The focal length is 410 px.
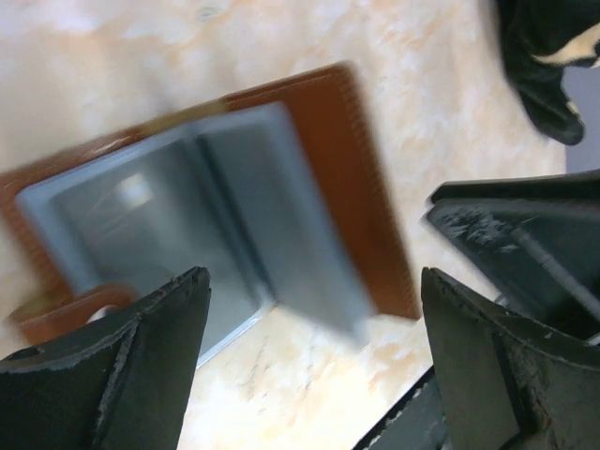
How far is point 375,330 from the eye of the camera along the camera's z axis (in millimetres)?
270

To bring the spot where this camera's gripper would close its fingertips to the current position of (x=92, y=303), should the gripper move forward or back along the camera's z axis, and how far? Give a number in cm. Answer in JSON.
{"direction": "back", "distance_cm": 2.1}

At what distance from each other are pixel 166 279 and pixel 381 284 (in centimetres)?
8.9

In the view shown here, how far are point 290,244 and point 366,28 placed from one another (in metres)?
0.16

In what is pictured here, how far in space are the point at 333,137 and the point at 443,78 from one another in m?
0.21

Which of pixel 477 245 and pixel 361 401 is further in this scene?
pixel 361 401

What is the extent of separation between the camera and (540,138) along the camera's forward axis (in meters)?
0.43

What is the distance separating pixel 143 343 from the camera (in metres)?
0.09

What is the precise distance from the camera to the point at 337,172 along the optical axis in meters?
0.14

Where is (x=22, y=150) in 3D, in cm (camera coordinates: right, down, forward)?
(-9.5, -2.6, 14.1)

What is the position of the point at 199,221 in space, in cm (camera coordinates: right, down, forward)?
(-4.4, -0.1, 18.1)

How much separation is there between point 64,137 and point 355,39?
0.557ft

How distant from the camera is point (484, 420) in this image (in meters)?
0.09

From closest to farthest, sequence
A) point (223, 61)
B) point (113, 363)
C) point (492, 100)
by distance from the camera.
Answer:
point (113, 363)
point (223, 61)
point (492, 100)

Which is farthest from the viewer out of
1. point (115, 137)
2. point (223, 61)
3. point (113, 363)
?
point (223, 61)

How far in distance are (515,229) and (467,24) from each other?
23.2cm

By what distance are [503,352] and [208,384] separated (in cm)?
14.8

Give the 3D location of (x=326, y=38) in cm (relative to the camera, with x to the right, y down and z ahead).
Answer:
(1.5, -10.4, 22.6)

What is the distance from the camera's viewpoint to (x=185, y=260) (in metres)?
0.18

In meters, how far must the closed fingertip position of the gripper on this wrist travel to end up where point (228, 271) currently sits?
0.06

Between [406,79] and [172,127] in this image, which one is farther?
[406,79]

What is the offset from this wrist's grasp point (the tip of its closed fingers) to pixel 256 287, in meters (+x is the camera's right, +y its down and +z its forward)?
(-0.027, 0.011, 0.051)

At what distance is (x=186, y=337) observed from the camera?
12.2 cm

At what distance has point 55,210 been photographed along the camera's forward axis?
0.14 m

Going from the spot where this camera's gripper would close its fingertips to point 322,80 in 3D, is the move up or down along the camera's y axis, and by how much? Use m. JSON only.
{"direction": "up", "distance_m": 0.064}

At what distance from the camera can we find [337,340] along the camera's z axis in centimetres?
24.7

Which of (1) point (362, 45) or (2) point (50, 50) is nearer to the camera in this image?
(2) point (50, 50)
